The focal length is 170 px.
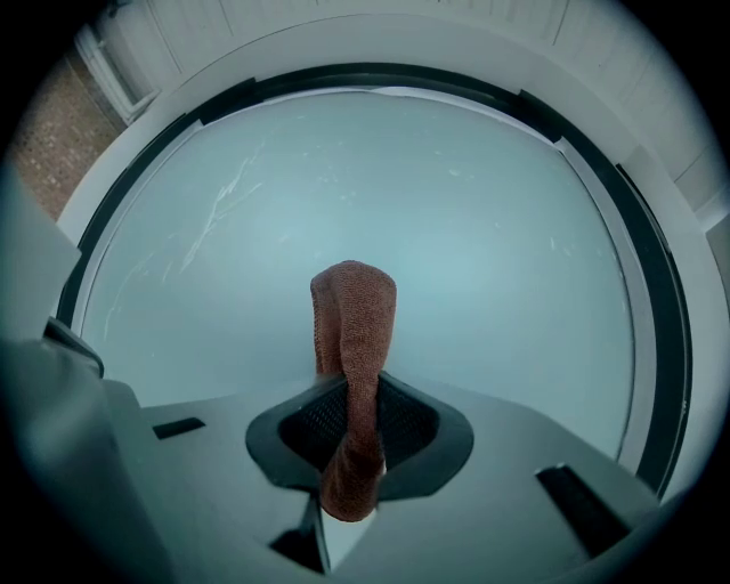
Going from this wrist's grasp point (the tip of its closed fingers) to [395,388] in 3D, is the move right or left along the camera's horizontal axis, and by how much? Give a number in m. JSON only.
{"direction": "right", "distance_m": 0.023}

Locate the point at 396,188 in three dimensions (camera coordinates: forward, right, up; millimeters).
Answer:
(192, 38, 124)

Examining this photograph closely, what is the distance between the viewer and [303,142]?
0.246m

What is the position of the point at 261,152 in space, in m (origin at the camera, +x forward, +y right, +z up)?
(0.249, -0.199, 0.265)

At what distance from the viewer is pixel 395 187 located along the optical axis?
19.3 cm

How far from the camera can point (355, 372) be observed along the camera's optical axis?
0.300 feet

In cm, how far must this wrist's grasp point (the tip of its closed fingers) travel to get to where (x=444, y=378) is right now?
7.7

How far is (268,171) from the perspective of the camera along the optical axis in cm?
22.1

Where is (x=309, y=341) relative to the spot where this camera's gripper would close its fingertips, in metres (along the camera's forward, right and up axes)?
(0.032, -0.040, 0.009)

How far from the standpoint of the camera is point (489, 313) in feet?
0.460

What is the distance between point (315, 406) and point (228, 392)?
129 millimetres

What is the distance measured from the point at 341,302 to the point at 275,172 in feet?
0.828

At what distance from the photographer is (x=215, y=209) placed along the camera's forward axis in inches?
8.01

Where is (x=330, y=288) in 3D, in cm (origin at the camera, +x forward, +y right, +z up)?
(11.4, -2.4, 0.1)

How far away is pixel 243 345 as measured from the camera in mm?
139

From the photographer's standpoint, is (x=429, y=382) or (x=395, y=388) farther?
(x=429, y=382)

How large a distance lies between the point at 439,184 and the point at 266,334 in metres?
0.265

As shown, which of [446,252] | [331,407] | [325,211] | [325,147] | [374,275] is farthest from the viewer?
[325,147]

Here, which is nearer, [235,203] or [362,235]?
[362,235]

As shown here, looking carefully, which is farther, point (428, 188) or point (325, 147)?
point (325, 147)

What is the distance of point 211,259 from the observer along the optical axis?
0.173 metres

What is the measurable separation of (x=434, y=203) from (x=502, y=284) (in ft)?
0.387

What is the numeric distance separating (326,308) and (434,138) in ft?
1.130

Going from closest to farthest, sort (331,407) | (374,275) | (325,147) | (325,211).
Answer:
(331,407)
(374,275)
(325,211)
(325,147)

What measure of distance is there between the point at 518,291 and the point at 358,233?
0.588ft

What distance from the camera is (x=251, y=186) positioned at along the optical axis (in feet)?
0.695

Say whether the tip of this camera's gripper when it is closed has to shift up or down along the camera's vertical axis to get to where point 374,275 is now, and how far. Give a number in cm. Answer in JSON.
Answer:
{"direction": "up", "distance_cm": 6.2}
